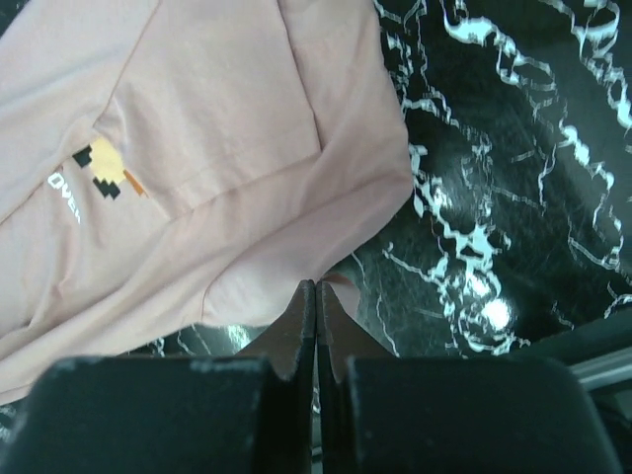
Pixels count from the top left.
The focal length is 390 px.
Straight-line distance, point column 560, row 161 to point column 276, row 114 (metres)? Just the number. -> 0.212
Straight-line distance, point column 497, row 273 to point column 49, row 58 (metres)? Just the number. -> 0.428
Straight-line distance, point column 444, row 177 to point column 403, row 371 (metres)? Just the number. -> 0.281
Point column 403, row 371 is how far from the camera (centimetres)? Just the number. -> 3.4
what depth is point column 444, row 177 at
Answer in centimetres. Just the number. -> 29.3
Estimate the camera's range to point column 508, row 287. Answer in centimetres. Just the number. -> 30.2
